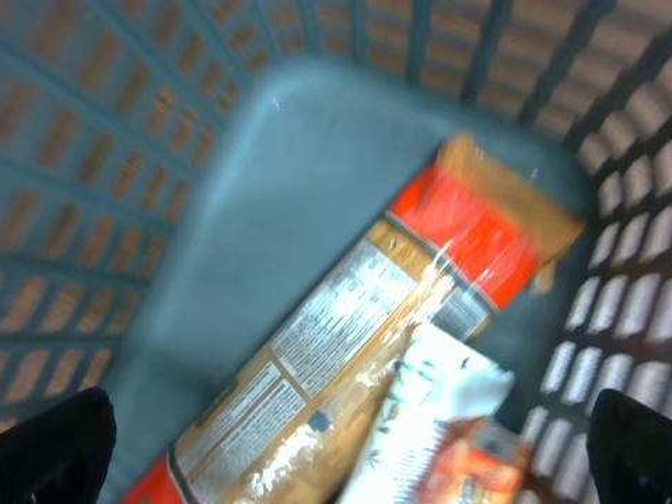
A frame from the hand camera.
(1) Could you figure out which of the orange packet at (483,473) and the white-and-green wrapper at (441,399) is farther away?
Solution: white-and-green wrapper
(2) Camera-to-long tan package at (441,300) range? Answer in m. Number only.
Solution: 0.234
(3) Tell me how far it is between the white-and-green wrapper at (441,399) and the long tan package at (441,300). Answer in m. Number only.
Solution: 0.049
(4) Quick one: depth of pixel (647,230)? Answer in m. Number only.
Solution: 0.202
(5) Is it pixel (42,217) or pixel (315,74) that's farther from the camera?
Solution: pixel (315,74)
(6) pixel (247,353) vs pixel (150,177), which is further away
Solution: pixel (247,353)
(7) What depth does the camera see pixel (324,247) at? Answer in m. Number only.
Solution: 0.281
